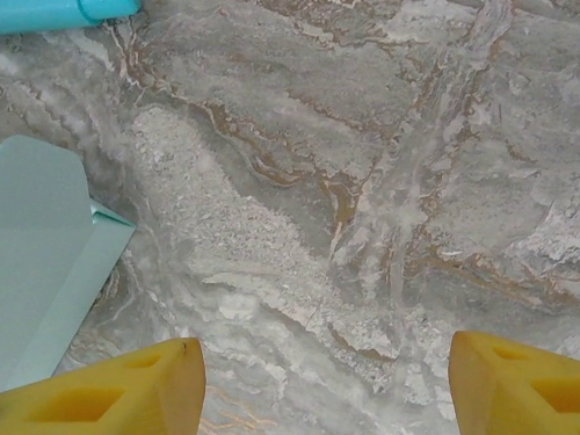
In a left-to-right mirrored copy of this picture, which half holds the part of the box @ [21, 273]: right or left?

right

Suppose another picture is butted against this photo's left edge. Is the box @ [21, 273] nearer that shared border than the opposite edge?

yes

